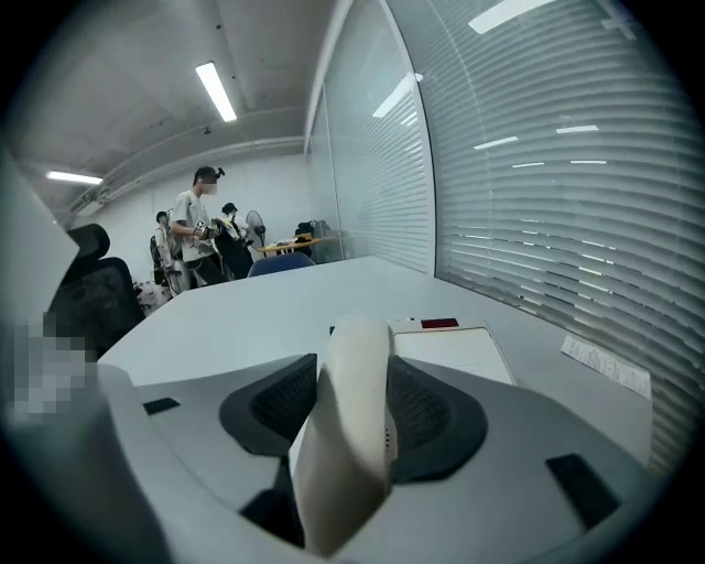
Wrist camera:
Of the two, point (x=312, y=172) and point (x=328, y=173), the one nearest the camera is point (x=328, y=173).
Measured from the camera, the farther of point (x=278, y=138) and point (x=489, y=278) is point (x=278, y=138).
Seen from the camera, point (x=280, y=162) lies at a depth of 3.13 meters.
The camera's distance to point (x=281, y=166) is greater than its distance to point (x=429, y=213) by 2.73 meters.
